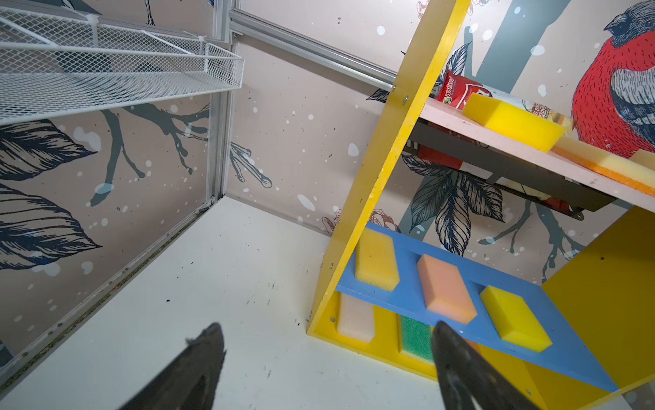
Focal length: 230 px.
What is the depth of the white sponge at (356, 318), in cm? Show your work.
True span ≈ 7.3 cm
Edge pixels: (338, 317), (374, 320)
Span in pixels = √((374 - 338)² + (320 - 317)²) = 36 px
Distance = focal length · true span / span in pixels = 230 · 7.3 / 36 = 46.6 cm
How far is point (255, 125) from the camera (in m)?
0.619
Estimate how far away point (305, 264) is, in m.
0.567
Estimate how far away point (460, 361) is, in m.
0.075
